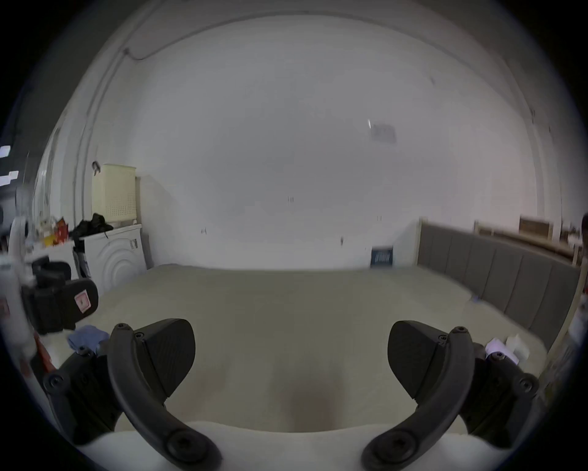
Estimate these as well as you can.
the point at (256, 307) depth from viewpoint: 0.678 m
closer to viewer the point at (214, 288) vs the point at (212, 231): the point at (214, 288)
the point at (420, 254) z distance from camera: 1.008 m
the point at (308, 140) distance from lens: 1.029 m
the point at (256, 307) distance from the point at (212, 231): 0.711 m
the point at (321, 204) depth: 1.098 m
the point at (365, 267) range from camera: 1.160 m
